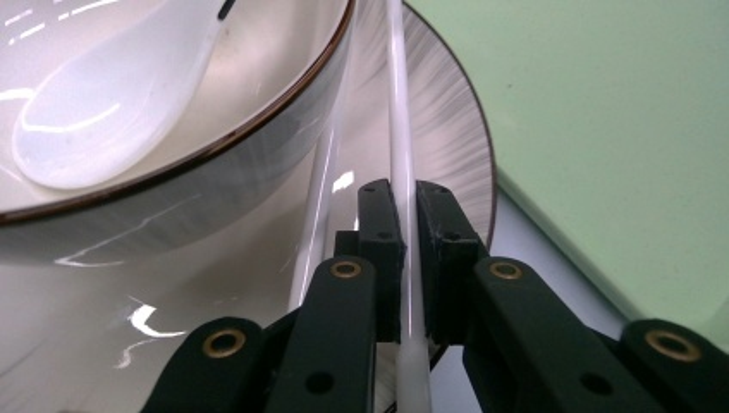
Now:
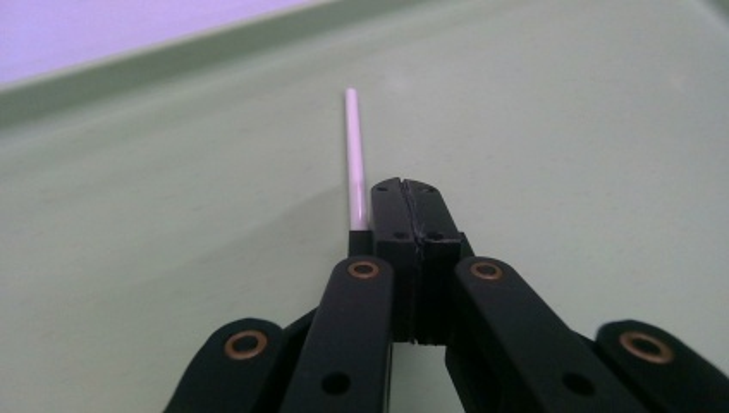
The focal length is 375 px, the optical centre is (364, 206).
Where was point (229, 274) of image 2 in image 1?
out of view
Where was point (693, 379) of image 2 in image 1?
on the gripper
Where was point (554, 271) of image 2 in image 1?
out of view
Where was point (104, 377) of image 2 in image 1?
out of view
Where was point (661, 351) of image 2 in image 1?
on the gripper
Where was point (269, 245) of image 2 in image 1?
out of view
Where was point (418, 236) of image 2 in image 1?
on the gripper
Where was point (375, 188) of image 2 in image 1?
on the gripper
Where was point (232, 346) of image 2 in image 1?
on the gripper
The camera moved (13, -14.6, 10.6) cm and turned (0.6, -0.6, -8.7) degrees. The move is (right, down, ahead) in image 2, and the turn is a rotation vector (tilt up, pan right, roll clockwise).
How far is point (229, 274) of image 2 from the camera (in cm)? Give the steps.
In image 1: out of view, so can't triangulate
Depth by eye ~ 10.0 cm
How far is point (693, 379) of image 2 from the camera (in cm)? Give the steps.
In image 1: it moves with the camera, so can't triangulate
Depth by eye ~ 5.0 cm
